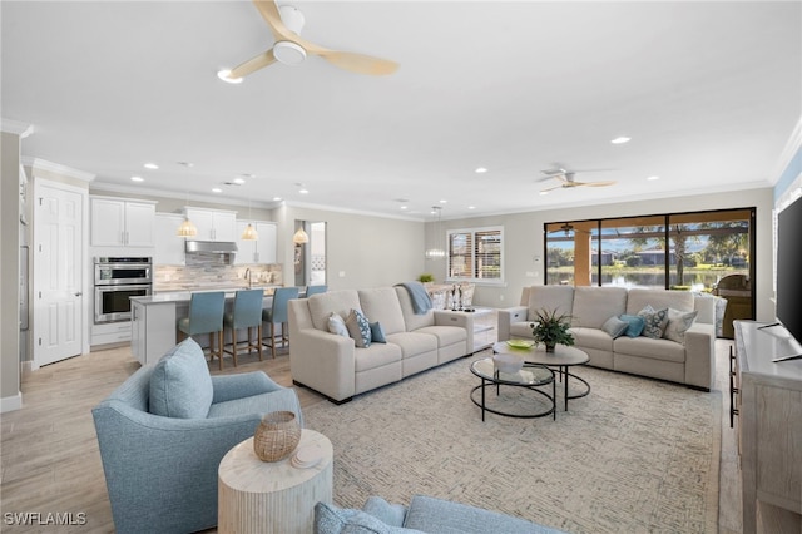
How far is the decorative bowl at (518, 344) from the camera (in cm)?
359.5
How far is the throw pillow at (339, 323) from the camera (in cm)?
357.5
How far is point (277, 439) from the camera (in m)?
1.409
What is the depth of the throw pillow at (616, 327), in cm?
421.5
